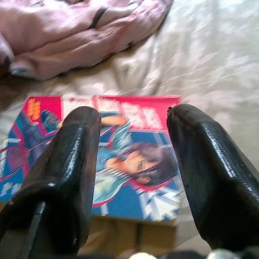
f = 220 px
Operator: does point (x=160, y=116) sit closer to the lens than point (x=196, y=20) does
Yes or no?
Robot: yes
Operator: Give the depth of point (x=224, y=158) relative to the camera. Tell me briefly.
Robot: Around 60 millimeters.
Operator: What's the depth to the book @ (x=122, y=145)? Tell me briefly.
Robot: Roughly 237 millimeters.
Operator: what depth is point (x=124, y=75) at
Tell me briefly.
Robot: About 316 millimeters from the camera.
Operator: Can you measure the book @ (x=122, y=145) to point (x=224, y=158)? Tell me briefly.
Robot: Somewhere around 180 millimeters.
Operator: Compare point (x=233, y=20) with point (x=243, y=91): which one is closer to the camera? Answer in a sentence.
Robot: Pretty sure it's point (x=243, y=91).
Operator: How far from point (x=107, y=49) is point (x=243, y=91)? Tell me briefly.
Robot: Somewhere around 205 millimeters.
